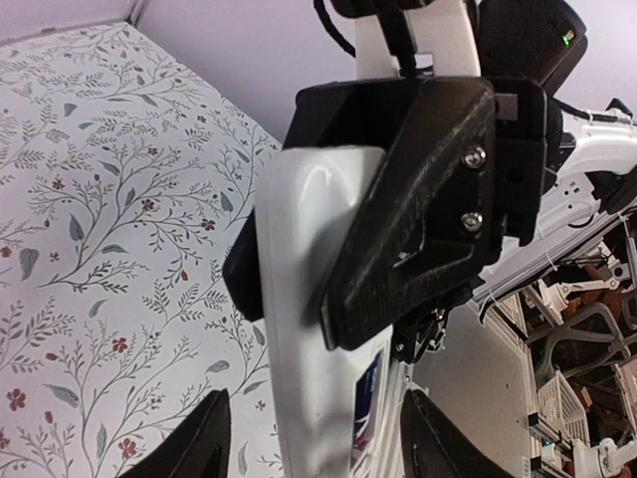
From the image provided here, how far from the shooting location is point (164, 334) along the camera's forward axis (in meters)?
0.281

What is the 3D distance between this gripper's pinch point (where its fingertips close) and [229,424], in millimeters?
29

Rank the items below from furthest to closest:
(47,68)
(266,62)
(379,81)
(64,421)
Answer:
(266,62)
(47,68)
(64,421)
(379,81)

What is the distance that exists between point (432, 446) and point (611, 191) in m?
0.424

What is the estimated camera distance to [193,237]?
0.364 meters

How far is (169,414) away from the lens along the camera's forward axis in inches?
9.44

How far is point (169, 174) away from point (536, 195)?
0.396 meters

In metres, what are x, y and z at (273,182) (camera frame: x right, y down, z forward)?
(-0.008, -0.010, 0.066)

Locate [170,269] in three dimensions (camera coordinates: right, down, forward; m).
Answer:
(-0.147, 0.036, 0.323)

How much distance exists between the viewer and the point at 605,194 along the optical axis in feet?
1.021

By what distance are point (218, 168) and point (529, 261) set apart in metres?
0.626

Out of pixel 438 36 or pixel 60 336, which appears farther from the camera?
pixel 60 336

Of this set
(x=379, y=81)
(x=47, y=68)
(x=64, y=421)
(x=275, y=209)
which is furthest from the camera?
(x=47, y=68)

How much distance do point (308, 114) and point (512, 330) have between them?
905mm

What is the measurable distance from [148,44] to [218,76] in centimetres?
15.8

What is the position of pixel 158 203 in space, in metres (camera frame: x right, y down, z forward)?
(-0.179, -0.034, 0.358)

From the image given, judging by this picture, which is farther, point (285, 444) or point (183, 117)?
point (183, 117)

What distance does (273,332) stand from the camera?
0.241 feet

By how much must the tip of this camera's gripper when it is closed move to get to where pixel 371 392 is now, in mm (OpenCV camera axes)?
(18, -1, 8)

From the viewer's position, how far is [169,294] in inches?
12.12

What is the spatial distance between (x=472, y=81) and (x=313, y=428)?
0.107 m

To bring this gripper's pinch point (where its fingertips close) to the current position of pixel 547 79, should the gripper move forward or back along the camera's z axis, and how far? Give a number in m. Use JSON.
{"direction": "forward", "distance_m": 0.050}

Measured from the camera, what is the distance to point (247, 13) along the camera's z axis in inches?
21.09

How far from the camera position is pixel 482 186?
0.093m

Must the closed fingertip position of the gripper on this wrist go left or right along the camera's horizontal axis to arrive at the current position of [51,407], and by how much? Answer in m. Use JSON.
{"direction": "left", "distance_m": 0.201}

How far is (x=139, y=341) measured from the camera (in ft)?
0.859

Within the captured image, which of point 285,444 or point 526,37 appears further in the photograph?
point 526,37
